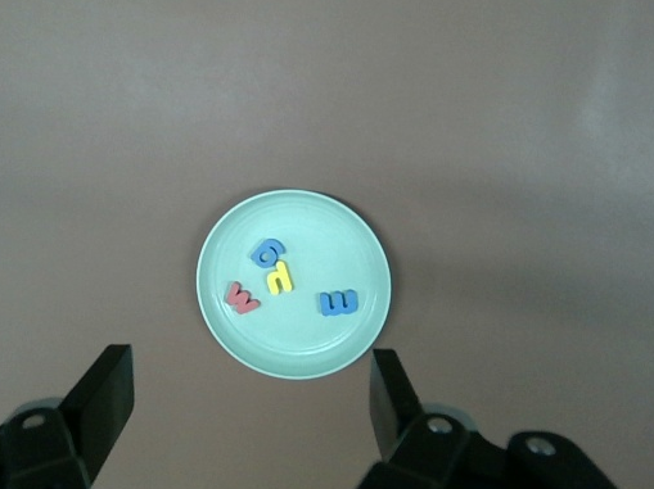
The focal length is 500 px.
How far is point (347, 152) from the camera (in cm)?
51.3
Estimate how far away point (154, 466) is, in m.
0.577
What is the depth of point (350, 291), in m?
0.520
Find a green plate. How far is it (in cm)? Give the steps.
Position in the image: (294, 338)
Edge pixels: (197, 284), (389, 284)
Apparent size = 389 - 197 = 192 px
Real size ≈ 19.9 cm
Depth = focal length · real size / apparent size = 500 · 19.9 / 192 = 51.8 cm
